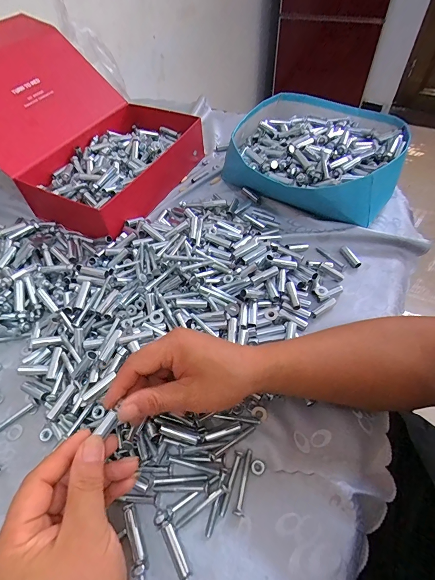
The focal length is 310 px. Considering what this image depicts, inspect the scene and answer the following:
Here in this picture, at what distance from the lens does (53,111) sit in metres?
0.56

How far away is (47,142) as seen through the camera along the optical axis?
0.54 m

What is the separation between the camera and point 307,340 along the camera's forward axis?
320 millimetres

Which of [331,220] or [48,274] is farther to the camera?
[331,220]

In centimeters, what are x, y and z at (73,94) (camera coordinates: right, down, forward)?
(-27.0, -36.7, 58.5)

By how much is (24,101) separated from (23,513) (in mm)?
605

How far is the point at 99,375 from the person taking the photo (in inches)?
13.26

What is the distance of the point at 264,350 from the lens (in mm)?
300

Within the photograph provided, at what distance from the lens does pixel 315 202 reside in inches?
18.83

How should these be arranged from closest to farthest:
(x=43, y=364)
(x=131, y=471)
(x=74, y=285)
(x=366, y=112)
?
(x=131, y=471), (x=43, y=364), (x=74, y=285), (x=366, y=112)

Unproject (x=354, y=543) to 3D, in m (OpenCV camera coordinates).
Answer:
(0.121, 0.225, 0.276)

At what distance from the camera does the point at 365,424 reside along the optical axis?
0.33 meters

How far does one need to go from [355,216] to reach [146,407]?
41.1 cm

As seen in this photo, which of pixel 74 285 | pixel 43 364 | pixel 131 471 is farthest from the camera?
pixel 74 285

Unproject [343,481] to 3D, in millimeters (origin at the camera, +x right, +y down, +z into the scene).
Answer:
(120, 183, 298)

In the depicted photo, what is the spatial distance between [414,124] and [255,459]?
2573 mm

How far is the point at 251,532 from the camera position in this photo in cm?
28.0

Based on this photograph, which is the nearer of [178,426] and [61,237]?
[178,426]

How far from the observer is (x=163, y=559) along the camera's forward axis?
0.27 m

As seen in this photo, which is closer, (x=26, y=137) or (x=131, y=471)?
(x=131, y=471)

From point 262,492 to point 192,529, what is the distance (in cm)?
7.1

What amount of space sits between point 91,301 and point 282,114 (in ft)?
1.65

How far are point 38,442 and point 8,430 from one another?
0.132 feet
